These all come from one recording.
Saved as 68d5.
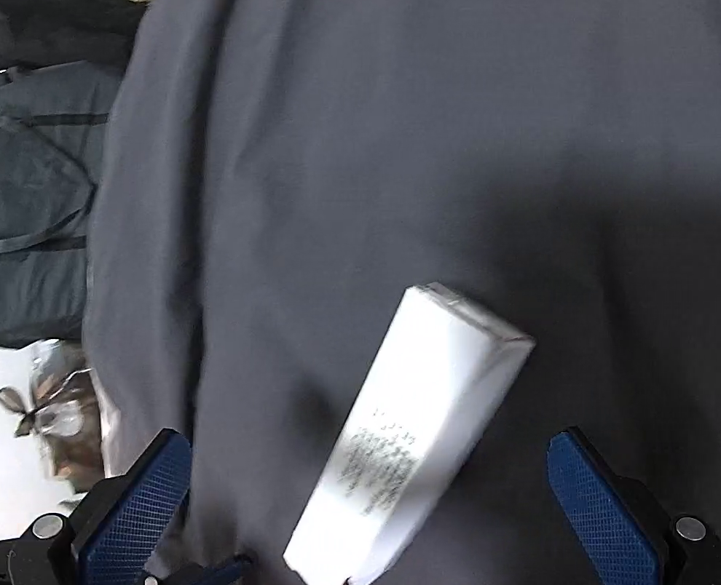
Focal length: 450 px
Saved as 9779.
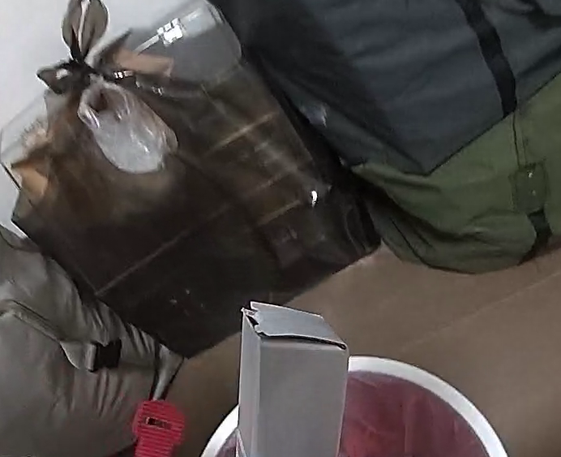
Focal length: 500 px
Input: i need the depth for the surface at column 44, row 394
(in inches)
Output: Approximately 19.1 in.
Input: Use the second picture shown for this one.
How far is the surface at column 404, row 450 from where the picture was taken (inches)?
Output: Approximately 18.0 in.
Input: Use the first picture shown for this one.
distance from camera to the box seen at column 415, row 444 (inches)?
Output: Approximately 4.1 in.
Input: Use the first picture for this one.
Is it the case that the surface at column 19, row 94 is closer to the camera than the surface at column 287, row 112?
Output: No.
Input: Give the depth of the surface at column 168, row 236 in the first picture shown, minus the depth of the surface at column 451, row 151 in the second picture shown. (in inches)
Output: -12.3 in.
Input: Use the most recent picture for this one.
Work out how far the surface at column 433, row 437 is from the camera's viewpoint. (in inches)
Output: Approximately 15.4 in.
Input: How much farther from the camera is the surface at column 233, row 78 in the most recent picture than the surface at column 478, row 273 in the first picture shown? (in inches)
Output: 17.4 in.
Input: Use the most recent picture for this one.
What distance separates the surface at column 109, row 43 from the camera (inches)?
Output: Approximately 22.2 in.
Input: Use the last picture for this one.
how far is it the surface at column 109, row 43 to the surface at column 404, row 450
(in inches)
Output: Approximately 22.7 in.
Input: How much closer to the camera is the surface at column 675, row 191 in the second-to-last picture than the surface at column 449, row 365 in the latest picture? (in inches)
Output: 20.8 in.
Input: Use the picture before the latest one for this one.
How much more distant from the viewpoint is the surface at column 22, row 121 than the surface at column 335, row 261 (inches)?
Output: Approximately 17.0 in.
